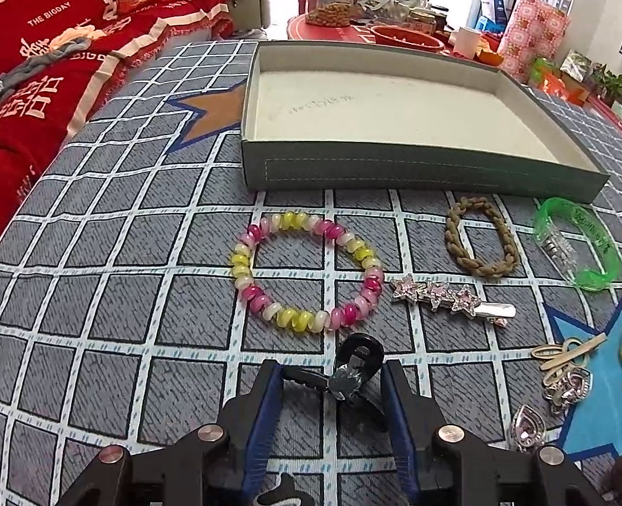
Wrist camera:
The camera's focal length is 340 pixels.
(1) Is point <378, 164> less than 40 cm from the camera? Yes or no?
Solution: yes
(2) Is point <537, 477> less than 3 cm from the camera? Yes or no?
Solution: no
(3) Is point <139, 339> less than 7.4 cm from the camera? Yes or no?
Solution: no
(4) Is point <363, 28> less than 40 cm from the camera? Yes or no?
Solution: no
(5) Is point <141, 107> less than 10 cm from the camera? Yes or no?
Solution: no
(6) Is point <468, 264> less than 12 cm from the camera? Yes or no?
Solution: no
